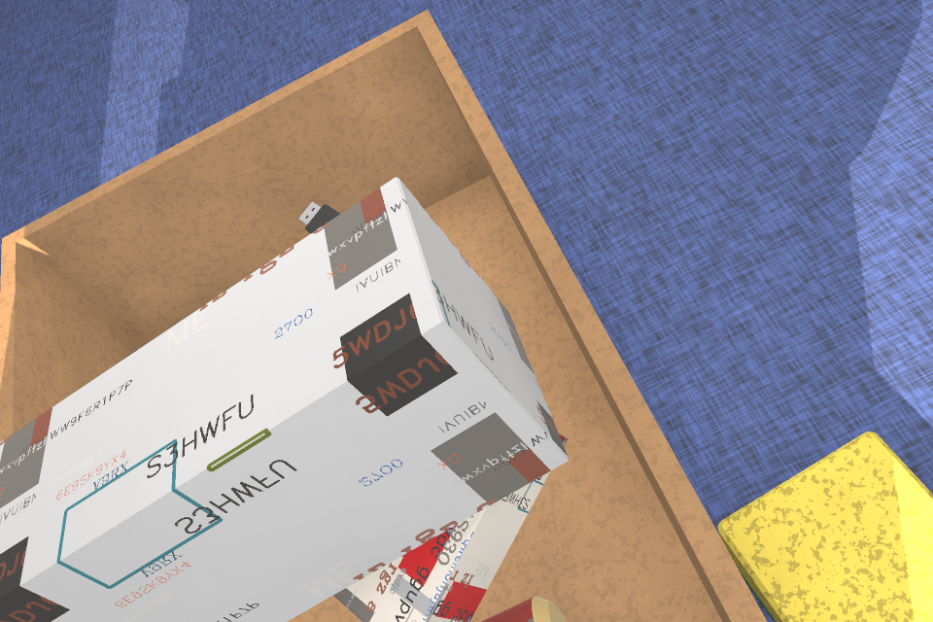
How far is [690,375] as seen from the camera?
0.431m

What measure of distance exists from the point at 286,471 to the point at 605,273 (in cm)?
26.1

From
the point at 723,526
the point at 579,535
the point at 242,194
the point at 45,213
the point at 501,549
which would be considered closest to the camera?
the point at 501,549

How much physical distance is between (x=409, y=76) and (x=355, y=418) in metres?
0.270

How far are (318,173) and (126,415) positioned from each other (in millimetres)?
239

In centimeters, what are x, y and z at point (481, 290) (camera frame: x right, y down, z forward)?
(0.5, -0.8, 32.0)

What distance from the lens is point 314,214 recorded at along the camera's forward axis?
1.564ft

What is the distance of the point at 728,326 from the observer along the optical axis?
43.9 cm

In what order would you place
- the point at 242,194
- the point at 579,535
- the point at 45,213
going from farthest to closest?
the point at 45,213 > the point at 242,194 > the point at 579,535

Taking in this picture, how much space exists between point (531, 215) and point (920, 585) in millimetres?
198

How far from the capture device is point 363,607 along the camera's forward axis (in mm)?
318

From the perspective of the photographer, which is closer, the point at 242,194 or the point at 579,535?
the point at 579,535

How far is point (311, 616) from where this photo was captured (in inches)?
16.85

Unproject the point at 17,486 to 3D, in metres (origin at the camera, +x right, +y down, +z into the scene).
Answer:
(-0.155, 0.060, 0.308)

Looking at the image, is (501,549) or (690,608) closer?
(501,549)

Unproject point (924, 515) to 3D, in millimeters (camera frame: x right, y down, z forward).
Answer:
(171, 76, 332)

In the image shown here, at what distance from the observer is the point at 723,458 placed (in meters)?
0.403

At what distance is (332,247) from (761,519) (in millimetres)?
199

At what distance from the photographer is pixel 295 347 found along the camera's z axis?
0.886 ft

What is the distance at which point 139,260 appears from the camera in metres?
0.511

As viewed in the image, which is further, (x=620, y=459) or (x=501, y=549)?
(x=620, y=459)

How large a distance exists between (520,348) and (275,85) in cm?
43.8

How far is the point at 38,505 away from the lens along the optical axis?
29.3cm
